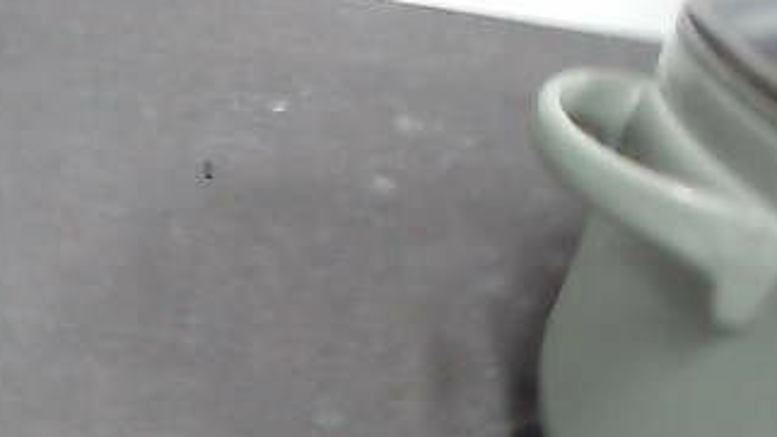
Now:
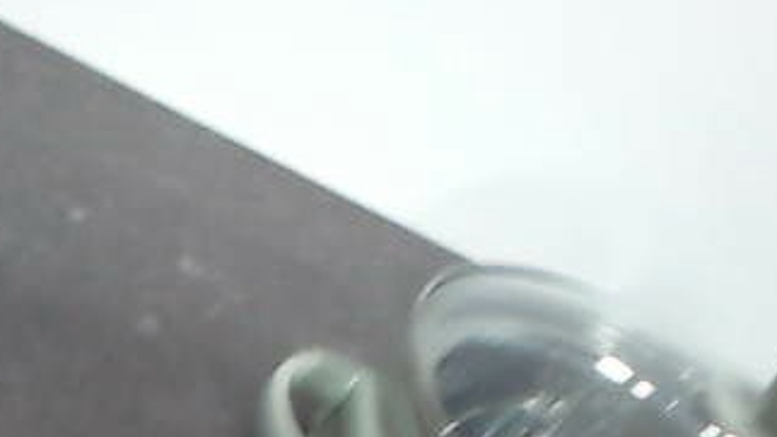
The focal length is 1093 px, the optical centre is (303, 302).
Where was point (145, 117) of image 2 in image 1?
[320, 8]
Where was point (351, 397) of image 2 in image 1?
[640, 109]
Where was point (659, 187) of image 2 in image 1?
out of view
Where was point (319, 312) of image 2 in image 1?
hidden
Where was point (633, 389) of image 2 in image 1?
out of view
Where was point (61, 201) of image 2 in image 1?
[259, 99]
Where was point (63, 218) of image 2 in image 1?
[266, 113]
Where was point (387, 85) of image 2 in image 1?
out of view
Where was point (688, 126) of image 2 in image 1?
out of view
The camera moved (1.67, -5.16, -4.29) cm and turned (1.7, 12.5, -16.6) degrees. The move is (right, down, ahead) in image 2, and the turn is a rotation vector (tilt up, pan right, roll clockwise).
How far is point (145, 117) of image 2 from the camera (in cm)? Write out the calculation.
In image 1: (320, 8)
Lens distortion: small
Corrected for the turn = (320, 8) rotated by (-1.7, -12.5, 16.6) degrees = (163, 21)
Parallax in y = 21 − 117 = -96 px
Pixels from centre = 21 − 302 = -281 px
Depth = (focal length × move down − pixels from centre × move ahead) / parallax = (1093 × (-5.16) − (-281) × (-4.29)) / (-96) = (-5639.88 − 1205.49) / (-96) = -6845.37 / (-96) = 71.3 cm
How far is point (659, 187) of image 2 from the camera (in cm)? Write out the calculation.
In image 1: out of view, so can't triangulate
Depth by eye ≈ 80.7 cm
